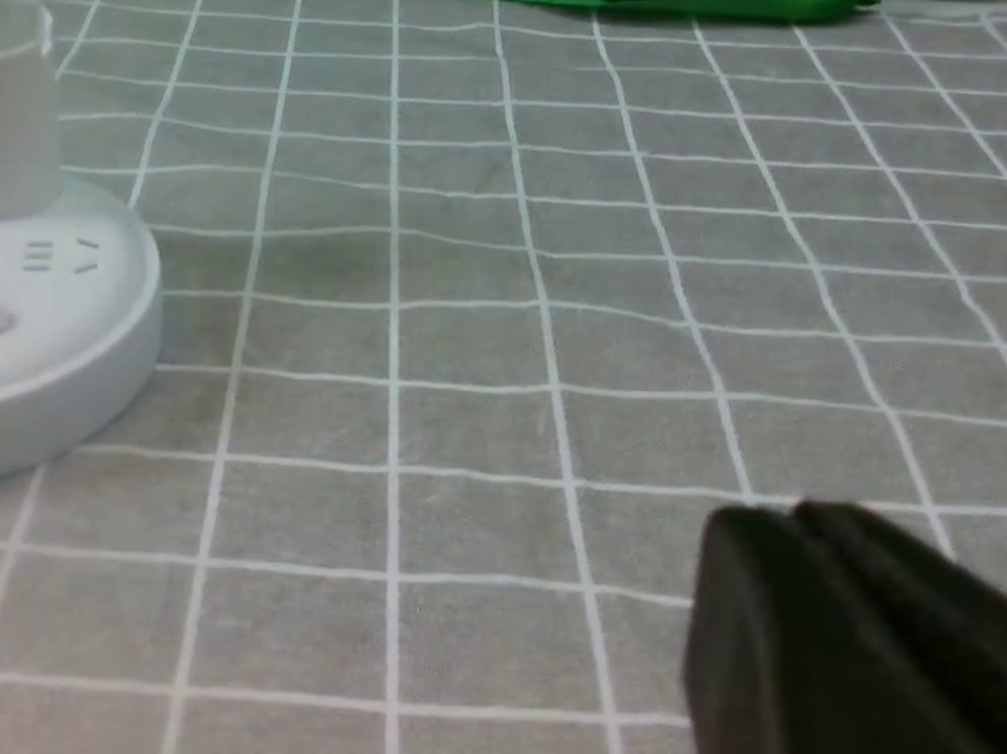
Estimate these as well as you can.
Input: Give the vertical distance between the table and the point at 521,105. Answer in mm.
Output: 0mm.
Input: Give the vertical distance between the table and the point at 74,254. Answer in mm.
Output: 28mm.
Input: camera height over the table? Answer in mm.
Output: 240mm.
